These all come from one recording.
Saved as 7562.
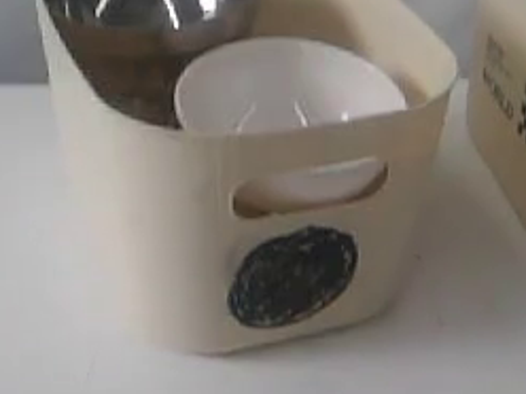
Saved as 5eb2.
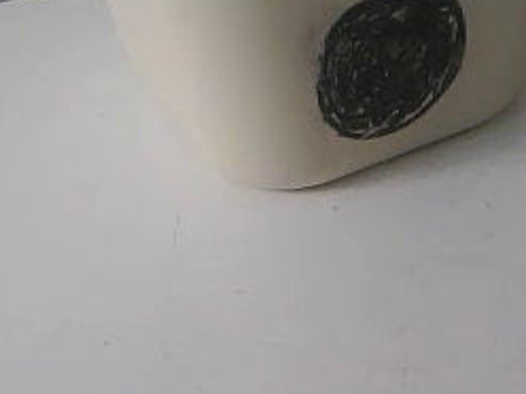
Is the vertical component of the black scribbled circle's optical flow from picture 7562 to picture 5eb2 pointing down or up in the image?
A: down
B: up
B: up

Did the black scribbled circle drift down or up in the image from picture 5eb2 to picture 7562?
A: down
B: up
A: down

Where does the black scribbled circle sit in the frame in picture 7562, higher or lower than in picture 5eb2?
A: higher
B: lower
B: lower

